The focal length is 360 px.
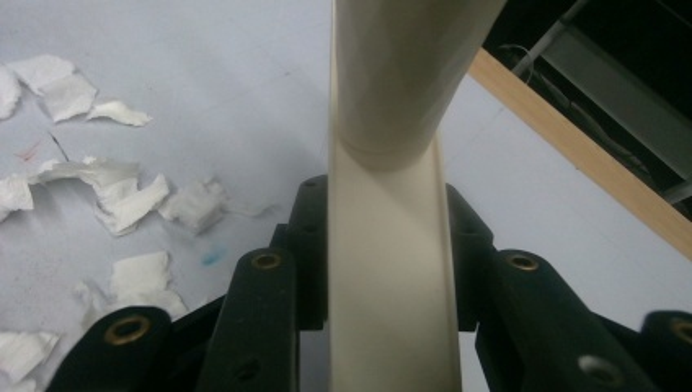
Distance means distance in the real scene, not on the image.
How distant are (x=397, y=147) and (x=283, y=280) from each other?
0.041m

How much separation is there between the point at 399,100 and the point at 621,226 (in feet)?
0.977

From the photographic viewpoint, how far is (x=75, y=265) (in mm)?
144

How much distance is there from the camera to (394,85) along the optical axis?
0.067 meters

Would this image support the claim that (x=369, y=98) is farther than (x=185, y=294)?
No

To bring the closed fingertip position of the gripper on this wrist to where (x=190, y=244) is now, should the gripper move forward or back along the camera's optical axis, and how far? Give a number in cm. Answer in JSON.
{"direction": "forward", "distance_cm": 5.1}

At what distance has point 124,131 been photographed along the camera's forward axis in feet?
0.594

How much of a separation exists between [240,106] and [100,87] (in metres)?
0.073

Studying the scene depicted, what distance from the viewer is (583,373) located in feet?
0.155

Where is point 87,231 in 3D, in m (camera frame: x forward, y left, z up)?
(0.152, 0.111, -0.015)

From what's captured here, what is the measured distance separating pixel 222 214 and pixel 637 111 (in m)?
1.628

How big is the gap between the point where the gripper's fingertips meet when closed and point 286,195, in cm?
9.1

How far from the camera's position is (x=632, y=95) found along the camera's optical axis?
50.46 inches

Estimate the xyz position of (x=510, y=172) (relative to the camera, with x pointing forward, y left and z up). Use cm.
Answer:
(26.7, -12.4, 1.8)

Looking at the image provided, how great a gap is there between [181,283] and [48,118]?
0.107 metres

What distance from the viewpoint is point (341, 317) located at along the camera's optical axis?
2.87 inches

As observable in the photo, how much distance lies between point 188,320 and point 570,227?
27.4cm

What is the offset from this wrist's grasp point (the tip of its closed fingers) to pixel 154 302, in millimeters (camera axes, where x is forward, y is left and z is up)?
(34, 88, -38)

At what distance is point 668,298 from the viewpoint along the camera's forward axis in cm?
25.6

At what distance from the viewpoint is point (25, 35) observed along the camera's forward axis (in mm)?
190

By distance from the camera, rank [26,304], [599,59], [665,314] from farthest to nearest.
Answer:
[599,59] → [26,304] → [665,314]

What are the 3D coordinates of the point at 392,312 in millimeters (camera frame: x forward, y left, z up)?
(73, -10, -24)

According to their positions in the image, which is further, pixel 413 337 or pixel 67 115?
pixel 67 115

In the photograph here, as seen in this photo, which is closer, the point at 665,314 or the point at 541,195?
the point at 665,314

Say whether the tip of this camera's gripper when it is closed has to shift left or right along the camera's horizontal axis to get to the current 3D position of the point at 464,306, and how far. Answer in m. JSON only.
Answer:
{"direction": "right", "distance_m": 0.017}

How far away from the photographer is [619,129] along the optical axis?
1.372 metres

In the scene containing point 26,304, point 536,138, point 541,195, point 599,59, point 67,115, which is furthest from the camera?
point 599,59
